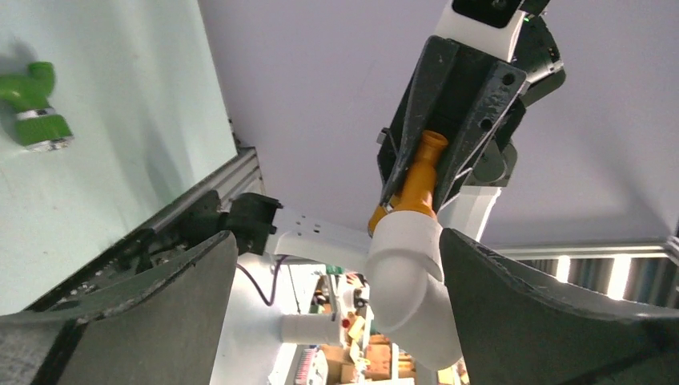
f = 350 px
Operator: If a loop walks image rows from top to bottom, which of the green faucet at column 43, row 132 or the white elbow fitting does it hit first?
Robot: The green faucet
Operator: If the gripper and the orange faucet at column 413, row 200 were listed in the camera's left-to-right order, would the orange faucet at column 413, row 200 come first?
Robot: No
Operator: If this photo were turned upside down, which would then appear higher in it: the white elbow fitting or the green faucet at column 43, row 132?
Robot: The white elbow fitting
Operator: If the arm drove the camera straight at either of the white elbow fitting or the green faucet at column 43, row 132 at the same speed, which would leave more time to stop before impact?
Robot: The green faucet
